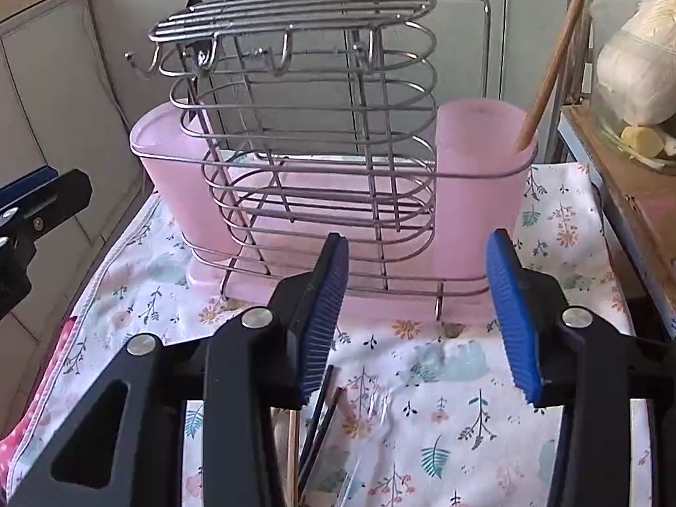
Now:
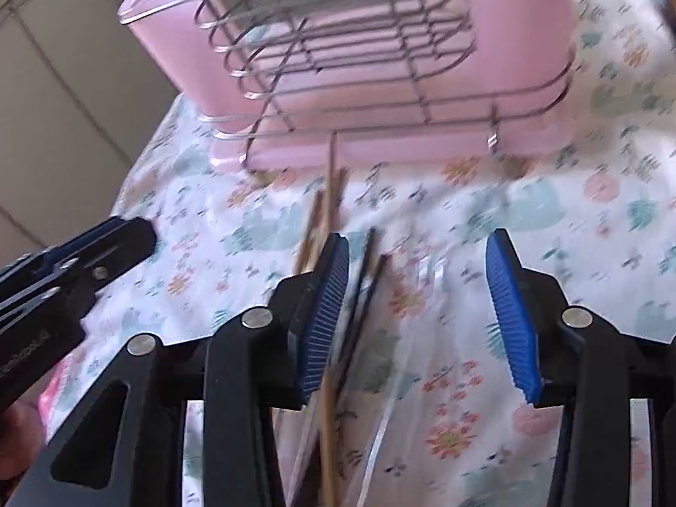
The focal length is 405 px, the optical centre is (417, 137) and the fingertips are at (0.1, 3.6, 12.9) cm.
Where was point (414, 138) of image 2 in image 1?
[373, 299]
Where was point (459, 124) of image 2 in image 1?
[412, 295]
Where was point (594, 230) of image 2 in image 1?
[511, 385]
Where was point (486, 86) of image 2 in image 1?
[437, 272]
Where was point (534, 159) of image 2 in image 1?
[467, 325]
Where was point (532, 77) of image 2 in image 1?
[475, 269]
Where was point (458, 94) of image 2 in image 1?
[415, 276]
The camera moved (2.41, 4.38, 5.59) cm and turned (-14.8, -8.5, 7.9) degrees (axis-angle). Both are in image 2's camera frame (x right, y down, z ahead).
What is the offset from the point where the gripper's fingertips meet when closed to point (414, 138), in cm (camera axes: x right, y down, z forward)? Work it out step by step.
Match in image 1: (373, 299)
Lens distortion: too large to triangulate
Depth ≈ 24.4 cm
Right of the camera = (x - centre x) · depth / focal length = (414 - 417) · 24.4 / 405 = -0.2 cm
Down from the camera = (y - centre y) · depth / focal length = (138 - 137) · 24.4 / 405 = 0.1 cm
From the fingertips = (right, down, depth) - fingertips = (-0.2, 0.1, 24.4) - (0.1, 3.6, 12.9) = (-0.3, -3.5, 11.5) cm
Between the fingers? no
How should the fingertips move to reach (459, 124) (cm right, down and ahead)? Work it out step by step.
Match in image 1: (412, 295)
Lens distortion: too large to triangulate
Depth ≈ 23.9 cm
Right of the camera = (x - centre x) · depth / focal length = (459 - 417) · 23.9 / 405 = 2.5 cm
Down from the camera = (y - centre y) · depth / focal length = (124 - 137) · 23.9 / 405 = -0.8 cm
From the fingertips = (right, down, depth) - fingertips = (2.5, -0.8, 23.9) - (0.1, 3.6, 12.9) = (2.4, -4.4, 11.0) cm
Between the fingers? no
